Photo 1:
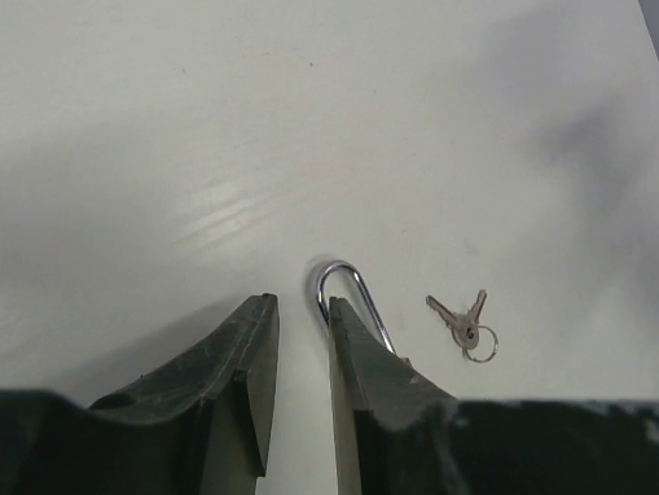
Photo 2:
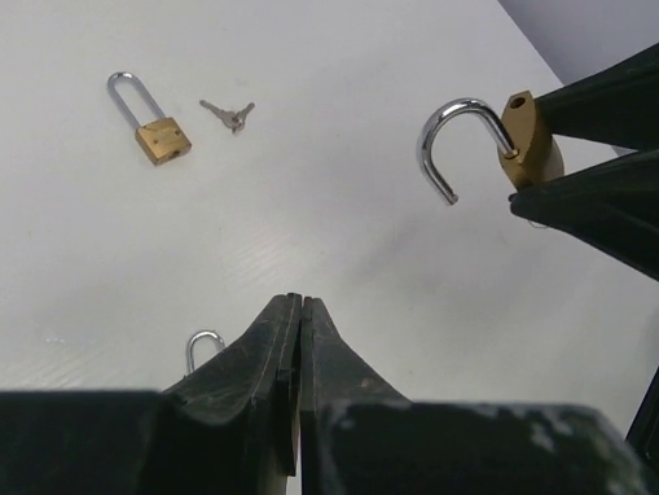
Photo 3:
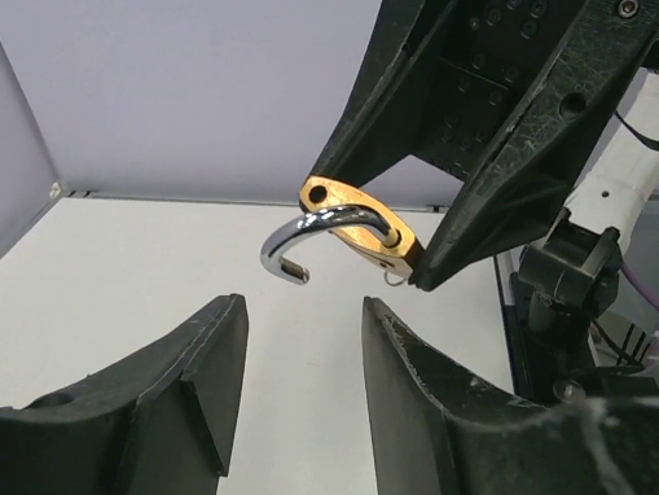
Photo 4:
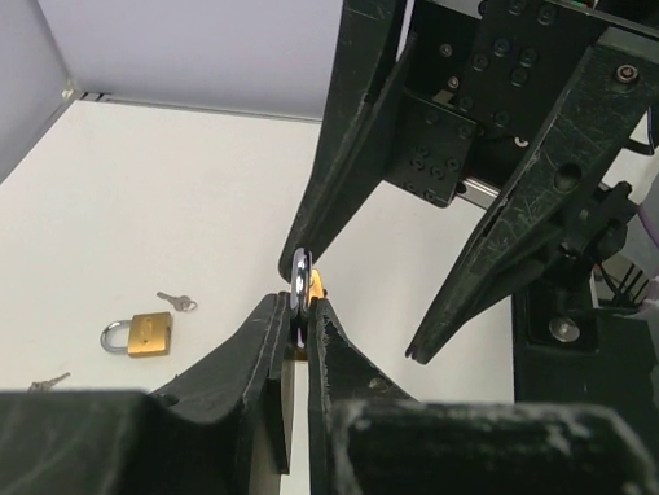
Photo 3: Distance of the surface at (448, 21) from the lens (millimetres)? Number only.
215

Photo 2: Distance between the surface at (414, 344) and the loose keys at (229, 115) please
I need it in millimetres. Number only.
231

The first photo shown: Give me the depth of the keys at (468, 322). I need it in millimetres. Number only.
236

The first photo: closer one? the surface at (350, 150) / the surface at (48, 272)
surface at (48, 272)

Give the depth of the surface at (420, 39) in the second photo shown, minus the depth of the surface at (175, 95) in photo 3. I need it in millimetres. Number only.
-206

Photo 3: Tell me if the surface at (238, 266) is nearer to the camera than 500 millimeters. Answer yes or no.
no

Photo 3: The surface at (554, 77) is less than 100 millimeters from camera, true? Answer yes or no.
no

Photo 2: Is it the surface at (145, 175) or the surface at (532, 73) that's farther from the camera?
surface at (532, 73)

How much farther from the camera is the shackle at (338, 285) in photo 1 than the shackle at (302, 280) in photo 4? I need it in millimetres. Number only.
42

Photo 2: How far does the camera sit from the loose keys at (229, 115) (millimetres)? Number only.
396

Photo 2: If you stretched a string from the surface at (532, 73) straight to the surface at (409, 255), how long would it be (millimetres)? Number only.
373

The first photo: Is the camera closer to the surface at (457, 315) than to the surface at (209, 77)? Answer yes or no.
no

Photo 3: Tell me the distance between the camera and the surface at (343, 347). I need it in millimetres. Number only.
569

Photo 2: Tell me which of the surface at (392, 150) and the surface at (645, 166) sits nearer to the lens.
surface at (645, 166)

